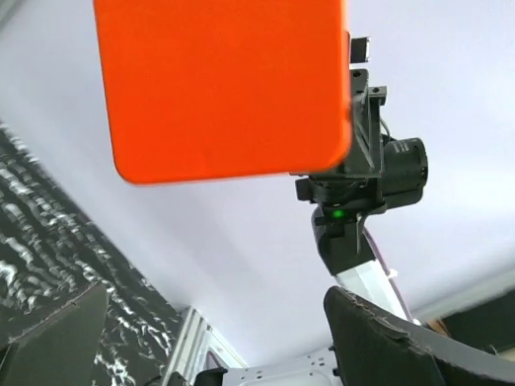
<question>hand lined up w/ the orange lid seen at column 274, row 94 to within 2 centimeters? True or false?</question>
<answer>false</answer>
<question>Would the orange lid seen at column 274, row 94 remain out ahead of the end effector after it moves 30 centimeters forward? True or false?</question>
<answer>false</answer>
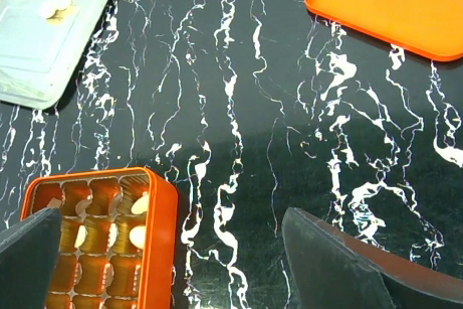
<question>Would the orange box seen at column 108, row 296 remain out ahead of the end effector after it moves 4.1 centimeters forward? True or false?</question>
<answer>true</answer>
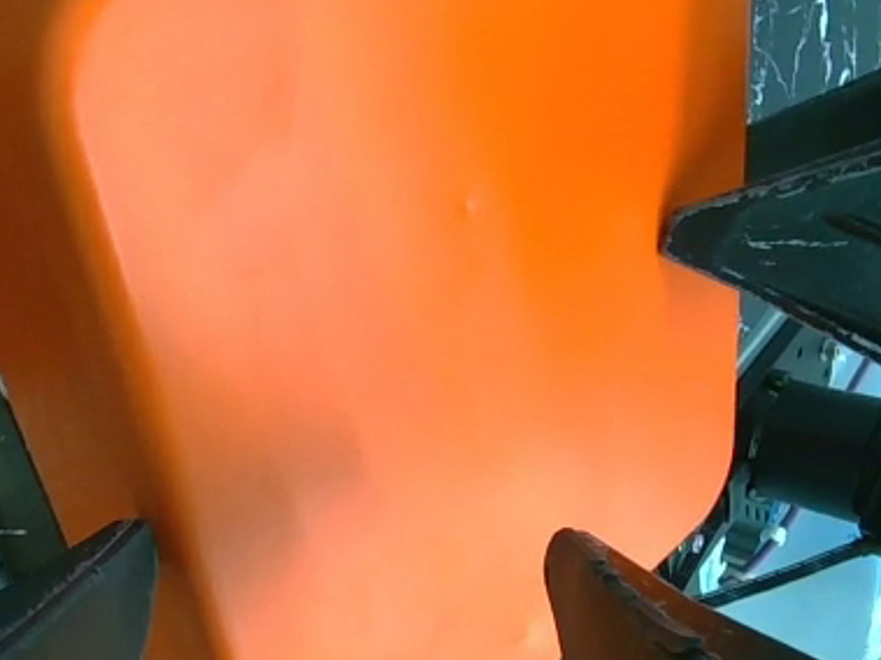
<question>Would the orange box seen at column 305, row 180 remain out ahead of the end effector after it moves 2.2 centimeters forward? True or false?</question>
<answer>true</answer>
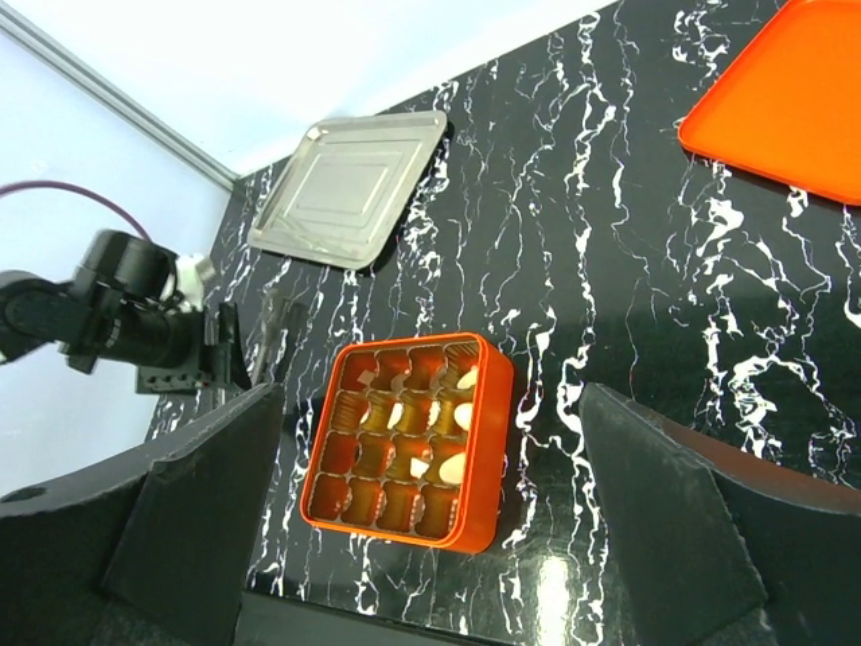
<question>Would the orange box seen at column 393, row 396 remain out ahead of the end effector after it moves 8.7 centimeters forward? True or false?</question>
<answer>true</answer>
